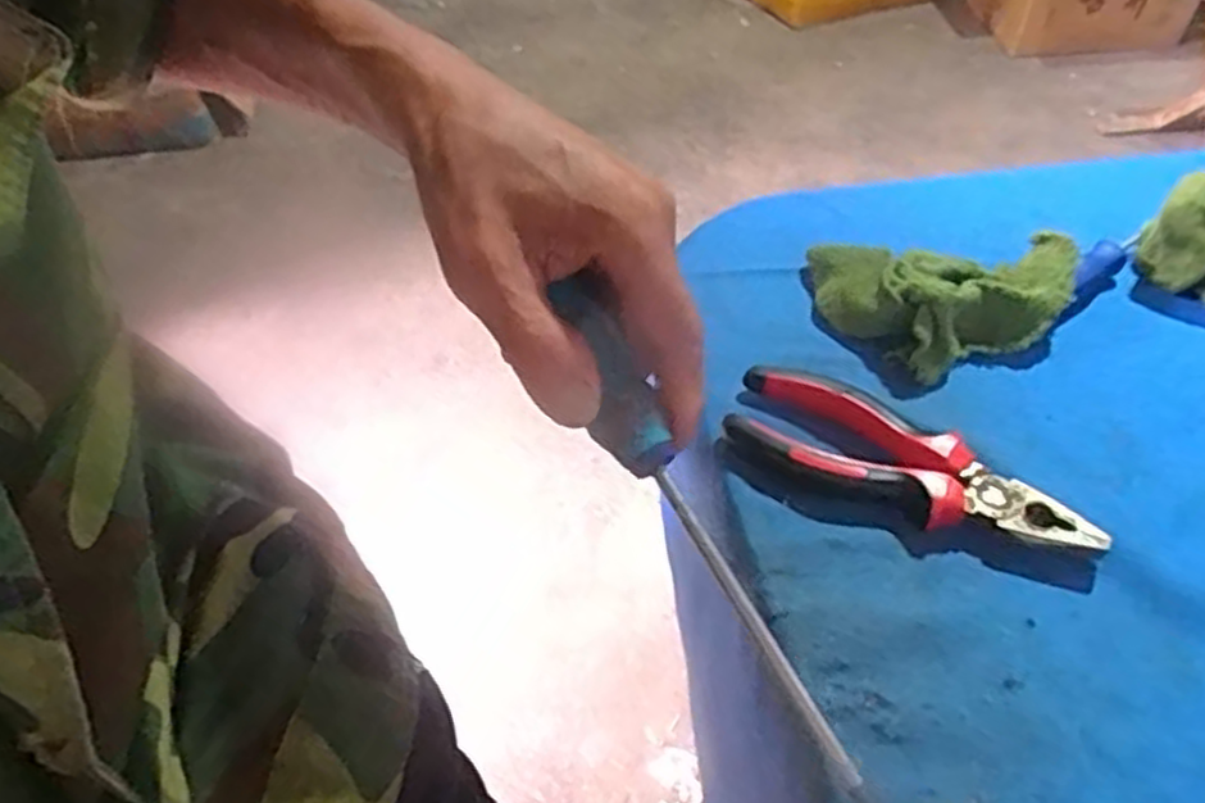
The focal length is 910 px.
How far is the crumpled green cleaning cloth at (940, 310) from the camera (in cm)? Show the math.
Edges: (812, 305), (1074, 289)
Physical span across the line of sight ≈ 13.4 cm
Apparent span = √((1074 - 812)² + (305 - 289)²) = 262 px
Depth = focal length × physical span / apparent span = 910 × 13.4 / 262 = 46.5 cm
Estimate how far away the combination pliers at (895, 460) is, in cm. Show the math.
Edges: (742, 382), (1110, 546)
Physical span across the line of sight ≈ 17.7 cm
Apparent span = √((1110 - 742)² + (546 - 382)²) = 403 px
Depth = focal length × physical span / apparent span = 910 × 17.7 / 403 = 40.0 cm
